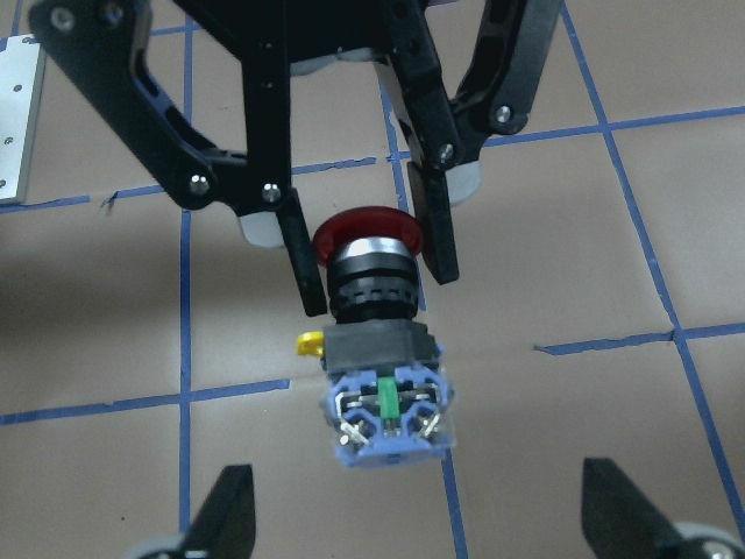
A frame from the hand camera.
Need the vertical delta between the gripper's pointing axis and the button at column 378, row 354 in end-effector coordinates. Answer in a sentence.
Answer: Jog 4.0 centimeters up.
In which lateral direction, left or right, does the button at column 378, row 354 sit relative to the gripper? Tell me briefly.
Answer: Easy: left.
